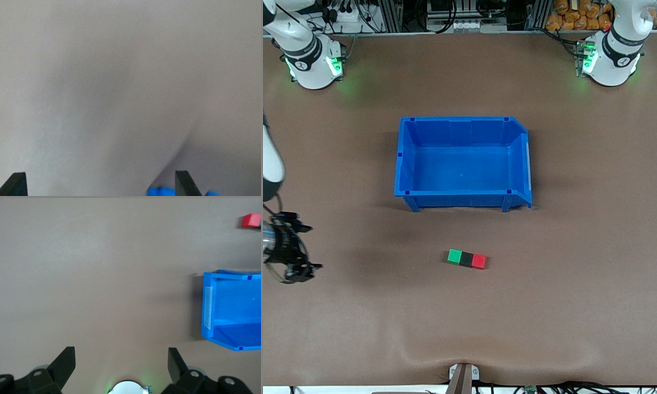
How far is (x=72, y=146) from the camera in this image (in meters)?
0.436

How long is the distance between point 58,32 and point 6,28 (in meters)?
0.074

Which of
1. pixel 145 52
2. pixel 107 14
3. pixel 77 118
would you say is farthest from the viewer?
pixel 77 118

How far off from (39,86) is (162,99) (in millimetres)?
198

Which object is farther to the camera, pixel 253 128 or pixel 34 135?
pixel 253 128

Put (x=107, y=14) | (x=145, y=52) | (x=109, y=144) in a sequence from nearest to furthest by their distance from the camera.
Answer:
(x=107, y=14), (x=145, y=52), (x=109, y=144)

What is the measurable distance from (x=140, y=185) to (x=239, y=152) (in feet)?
0.641

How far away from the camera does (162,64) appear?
397 millimetres

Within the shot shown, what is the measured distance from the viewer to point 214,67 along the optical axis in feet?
1.344

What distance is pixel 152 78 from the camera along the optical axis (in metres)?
0.405

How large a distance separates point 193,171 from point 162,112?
143 millimetres

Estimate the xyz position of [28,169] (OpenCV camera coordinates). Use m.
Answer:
(-0.181, 0.126, 0.443)

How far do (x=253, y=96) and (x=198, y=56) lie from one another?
128mm

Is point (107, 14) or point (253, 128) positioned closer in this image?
point (107, 14)

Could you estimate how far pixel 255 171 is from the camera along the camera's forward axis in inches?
19.84

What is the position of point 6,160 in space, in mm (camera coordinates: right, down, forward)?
(-217, 109, 432)

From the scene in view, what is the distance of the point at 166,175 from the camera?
19.08 inches

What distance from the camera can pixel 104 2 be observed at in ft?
1.147

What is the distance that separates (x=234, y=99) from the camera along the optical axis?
43.7 cm

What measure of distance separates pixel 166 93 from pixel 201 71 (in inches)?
2.65

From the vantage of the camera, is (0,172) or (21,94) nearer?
(21,94)

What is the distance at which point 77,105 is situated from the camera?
407mm

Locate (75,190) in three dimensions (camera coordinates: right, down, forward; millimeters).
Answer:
(-103, 174, 474)
